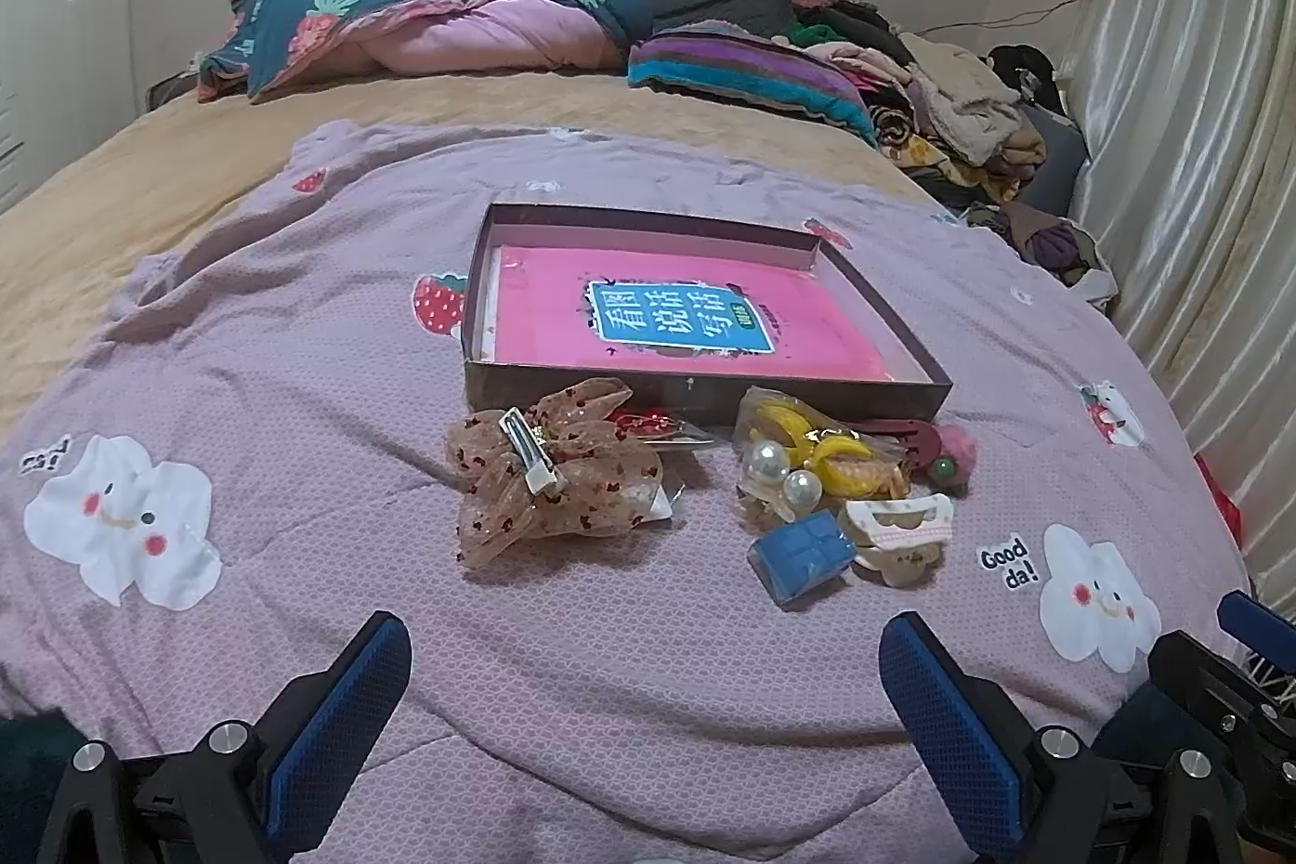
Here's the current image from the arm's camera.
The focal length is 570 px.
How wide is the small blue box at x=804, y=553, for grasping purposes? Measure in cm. 3.2cm
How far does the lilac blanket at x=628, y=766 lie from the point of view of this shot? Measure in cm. 19.5cm
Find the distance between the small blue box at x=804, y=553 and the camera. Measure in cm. 25.3cm
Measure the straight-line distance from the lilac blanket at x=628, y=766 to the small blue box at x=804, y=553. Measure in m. 0.123m
